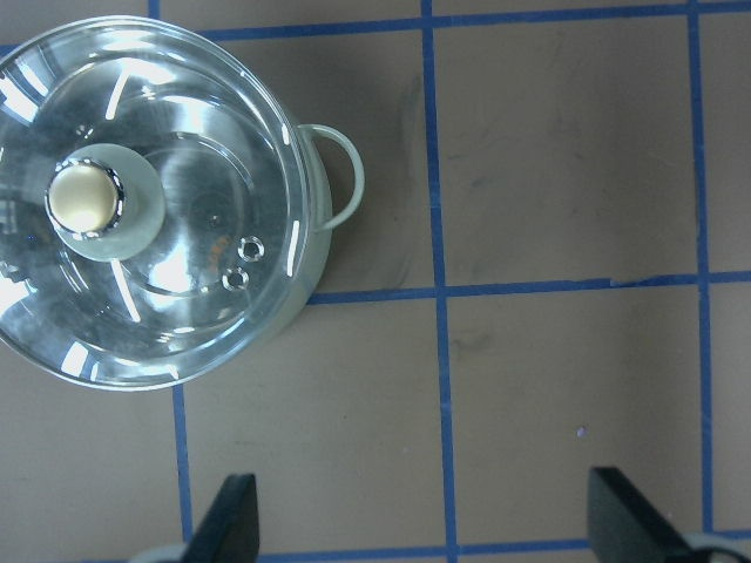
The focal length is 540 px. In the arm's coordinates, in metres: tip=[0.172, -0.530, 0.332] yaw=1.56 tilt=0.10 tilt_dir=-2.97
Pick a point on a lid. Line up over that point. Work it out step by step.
Lid: at (155, 196)
Where the gripper would land: (400, 348)
Offset right in the image ≈ -0.148 m
Offset up in the image ≈ 0.113 m
Image right, in the arm's axes = (cos(yaw), sin(yaw)) = (cos(1.56), sin(1.56)) = (0.011, 1.000)
Image up, in the arm's axes = (-sin(yaw), cos(yaw)) = (-1.000, 0.011)
Move = offset right * image right + offset up * image up = -0.148 * (0.011, 1.000) + 0.113 * (-1.000, 0.011) = (-0.115, -0.147) m
Target = tip + move = (0.172, -0.530) + (-0.115, -0.147) = (0.057, -0.677) m
Length of the move = sqrt((-0.115)^2 + (-0.147)^2) = 0.187 m
Lined up before moving (within 0.02 m)? 0.187 >= 0.02, so no
